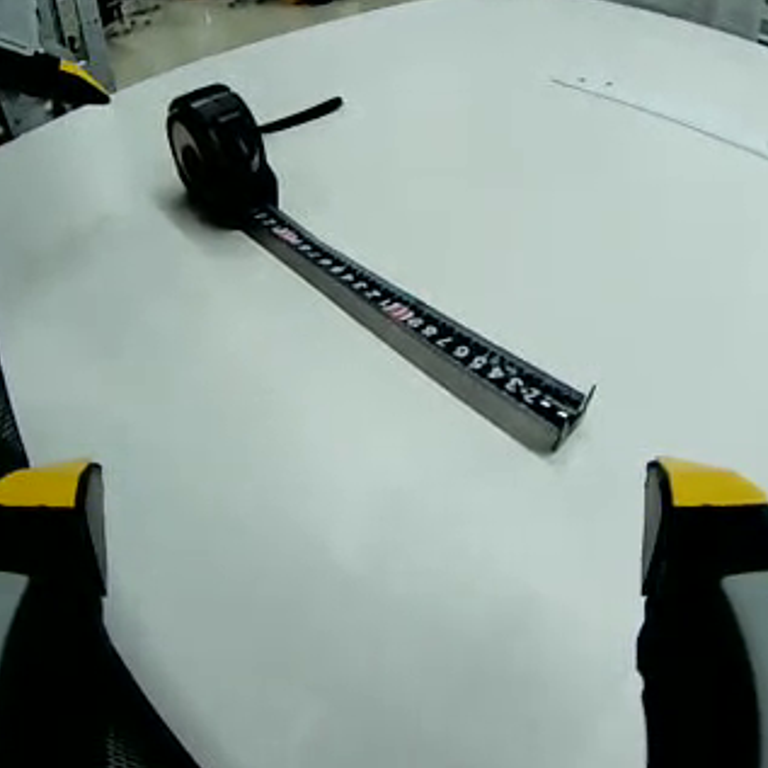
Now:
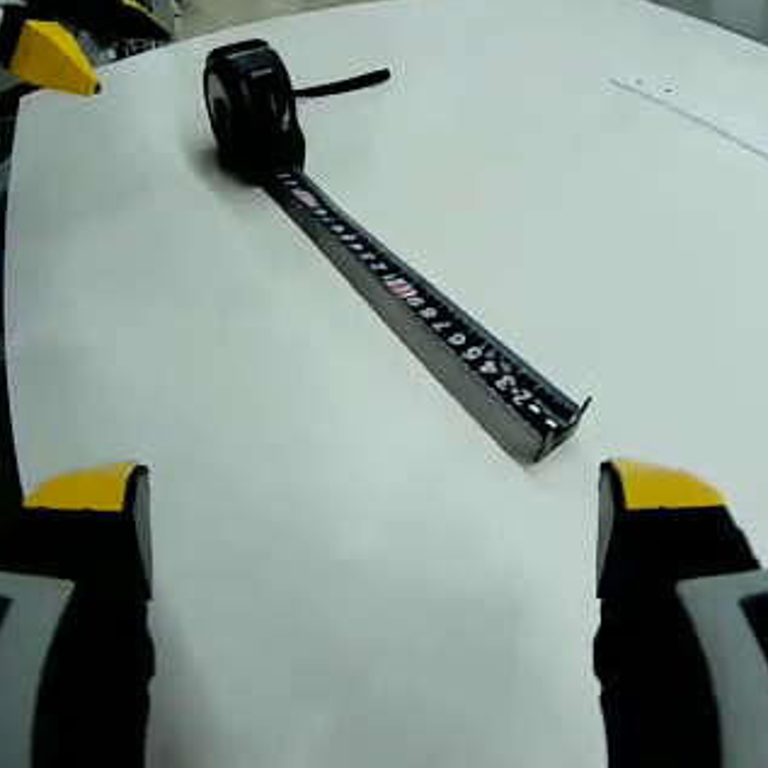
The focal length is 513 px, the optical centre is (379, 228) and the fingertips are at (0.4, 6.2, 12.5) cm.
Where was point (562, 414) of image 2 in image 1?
[570, 404]
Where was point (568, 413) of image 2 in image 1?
[576, 402]
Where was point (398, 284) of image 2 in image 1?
[395, 308]
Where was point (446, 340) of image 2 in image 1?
[452, 354]
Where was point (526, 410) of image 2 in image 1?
[539, 406]
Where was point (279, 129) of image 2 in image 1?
[250, 171]
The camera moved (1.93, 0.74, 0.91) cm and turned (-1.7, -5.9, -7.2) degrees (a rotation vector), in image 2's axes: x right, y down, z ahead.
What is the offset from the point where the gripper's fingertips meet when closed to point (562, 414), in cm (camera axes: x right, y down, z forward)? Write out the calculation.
In image 1: (570, 404)
Lens distortion: significant, but it mostly cancels in the depth
Without the rotation = (570, 404) rotated by (1.7, 5.9, 7.2) degrees = (606, 421)
Disparity in x = 606 - 562 = 44 px
Pixels from centre = 606 - 379 = 227 px
Depth = (focal length × move right - pixels from centre × move ahead) / disparity = (513 × 1.93 - 227 × 0.91) / 44 = (990.09 - 206.57) / 44 = 783.52 / 44 = 17.8 cm
Right of the camera ≈ 6.9 cm
Down from the camera ≈ 7.1 cm
Offset = (right, down, depth) - fingertips = (6.9, 7.1, 17.8) - (0.4, 6.2, 12.5) = (6.5, 0.9, 5.3) cm
Between the fingers? no
